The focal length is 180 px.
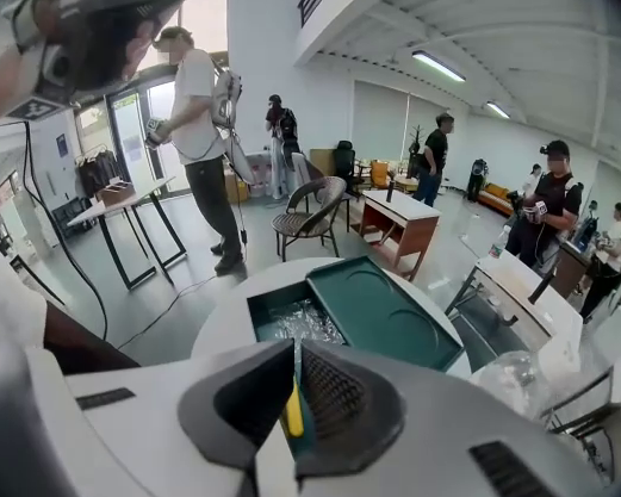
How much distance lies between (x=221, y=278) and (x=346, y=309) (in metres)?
1.424

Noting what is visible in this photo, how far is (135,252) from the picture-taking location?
1595mm

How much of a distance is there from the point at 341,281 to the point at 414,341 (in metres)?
0.153

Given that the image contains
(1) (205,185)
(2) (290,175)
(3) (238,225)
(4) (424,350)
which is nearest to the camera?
(4) (424,350)

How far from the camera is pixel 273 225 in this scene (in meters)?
1.280

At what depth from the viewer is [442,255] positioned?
2.209 m

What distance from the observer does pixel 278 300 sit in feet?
1.066

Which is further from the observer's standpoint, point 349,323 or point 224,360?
point 349,323

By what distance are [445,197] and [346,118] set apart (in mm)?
3645

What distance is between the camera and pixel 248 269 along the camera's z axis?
5.089 feet

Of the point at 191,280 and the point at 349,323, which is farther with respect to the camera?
the point at 191,280

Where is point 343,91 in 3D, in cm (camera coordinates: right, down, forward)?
(75.3, -336.9, 313.8)

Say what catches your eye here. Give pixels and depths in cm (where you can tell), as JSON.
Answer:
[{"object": "yellow screwdriver", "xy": [295, 416]}, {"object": "open drawer", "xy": [259, 309], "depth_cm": 31.7}]

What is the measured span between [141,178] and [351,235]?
4.550 m

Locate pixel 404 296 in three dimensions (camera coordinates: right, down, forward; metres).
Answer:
(0.163, 0.081, 0.287)

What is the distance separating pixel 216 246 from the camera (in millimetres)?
1689

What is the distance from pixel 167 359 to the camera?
796 mm

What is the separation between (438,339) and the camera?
221 millimetres
